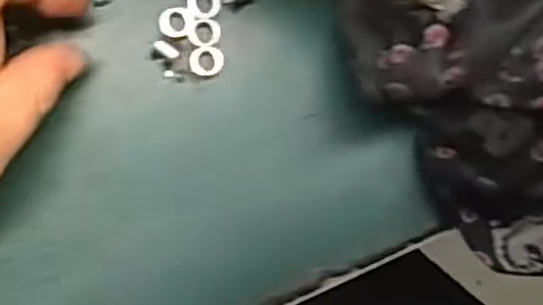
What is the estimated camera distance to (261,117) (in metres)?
0.276

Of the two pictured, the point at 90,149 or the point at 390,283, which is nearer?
the point at 90,149

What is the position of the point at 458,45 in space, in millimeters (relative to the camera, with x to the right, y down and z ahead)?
(50, -29, 203)

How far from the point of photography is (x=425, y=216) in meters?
0.284

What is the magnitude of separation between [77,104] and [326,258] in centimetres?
10.5

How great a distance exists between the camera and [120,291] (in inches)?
10.77

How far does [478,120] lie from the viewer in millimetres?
254

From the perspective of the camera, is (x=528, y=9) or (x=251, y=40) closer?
(x=528, y=9)

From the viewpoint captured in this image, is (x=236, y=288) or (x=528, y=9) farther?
(x=236, y=288)

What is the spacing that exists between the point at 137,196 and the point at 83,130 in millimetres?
30

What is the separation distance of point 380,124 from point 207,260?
80 mm

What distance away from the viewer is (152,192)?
275 millimetres

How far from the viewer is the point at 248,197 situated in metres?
0.276

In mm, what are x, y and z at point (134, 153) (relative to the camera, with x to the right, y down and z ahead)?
(-49, 1, 275)

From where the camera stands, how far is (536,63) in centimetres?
22.0

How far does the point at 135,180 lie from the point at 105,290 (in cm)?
4.0

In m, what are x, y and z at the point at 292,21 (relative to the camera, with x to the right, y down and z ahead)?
(0.007, -0.047, 0.273)

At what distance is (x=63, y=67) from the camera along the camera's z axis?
0.241 meters

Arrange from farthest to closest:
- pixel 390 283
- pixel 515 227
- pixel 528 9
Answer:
pixel 390 283 → pixel 515 227 → pixel 528 9

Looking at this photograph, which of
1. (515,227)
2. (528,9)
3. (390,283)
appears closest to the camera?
(528,9)

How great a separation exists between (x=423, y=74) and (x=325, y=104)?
2.71 inches

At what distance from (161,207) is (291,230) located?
1.85 inches

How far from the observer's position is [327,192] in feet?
0.917
